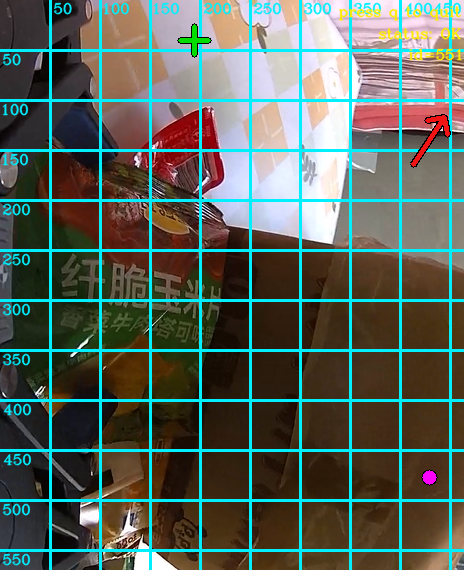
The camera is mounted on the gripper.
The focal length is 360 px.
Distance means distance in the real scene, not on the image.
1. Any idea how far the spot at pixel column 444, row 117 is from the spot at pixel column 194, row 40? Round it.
0.56 m
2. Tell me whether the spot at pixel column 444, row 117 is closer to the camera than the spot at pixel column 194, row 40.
no
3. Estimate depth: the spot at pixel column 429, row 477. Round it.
0.14 m
